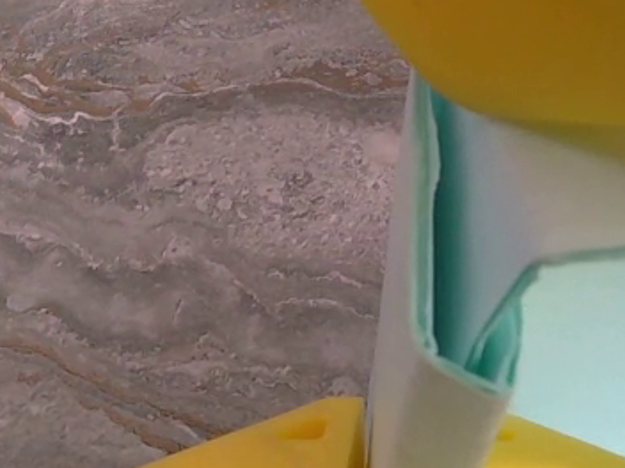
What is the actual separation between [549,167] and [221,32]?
0.620 feet

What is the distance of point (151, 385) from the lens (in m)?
0.153

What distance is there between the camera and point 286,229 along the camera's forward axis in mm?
178

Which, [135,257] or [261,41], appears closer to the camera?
[135,257]

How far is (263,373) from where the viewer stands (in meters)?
0.155

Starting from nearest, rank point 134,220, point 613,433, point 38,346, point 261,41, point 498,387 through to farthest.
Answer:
1. point 498,387
2. point 613,433
3. point 38,346
4. point 134,220
5. point 261,41

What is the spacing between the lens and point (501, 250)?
49 mm

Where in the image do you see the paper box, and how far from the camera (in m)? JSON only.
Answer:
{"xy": [432, 428], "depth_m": 0.053}

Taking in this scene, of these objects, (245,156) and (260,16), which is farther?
(260,16)

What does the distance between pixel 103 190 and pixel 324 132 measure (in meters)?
0.061

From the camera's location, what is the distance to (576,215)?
0.158 ft

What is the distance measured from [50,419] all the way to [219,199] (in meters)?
0.064

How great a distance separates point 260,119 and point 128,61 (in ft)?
0.153

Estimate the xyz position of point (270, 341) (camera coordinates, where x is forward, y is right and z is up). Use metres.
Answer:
(0.159, -0.009, -0.024)

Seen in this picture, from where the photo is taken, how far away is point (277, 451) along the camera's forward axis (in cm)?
7.6

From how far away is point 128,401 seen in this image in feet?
0.493

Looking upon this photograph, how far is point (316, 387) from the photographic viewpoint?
0.153 meters

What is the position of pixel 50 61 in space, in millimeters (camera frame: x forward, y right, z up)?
(212, -78, 52)
